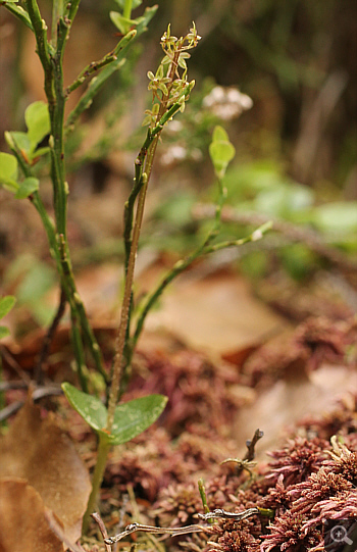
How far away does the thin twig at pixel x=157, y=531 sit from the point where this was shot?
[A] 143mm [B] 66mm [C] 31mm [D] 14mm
[A]
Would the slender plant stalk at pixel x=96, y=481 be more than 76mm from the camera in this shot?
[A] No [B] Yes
[B]
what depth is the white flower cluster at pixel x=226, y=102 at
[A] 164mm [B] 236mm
[B]
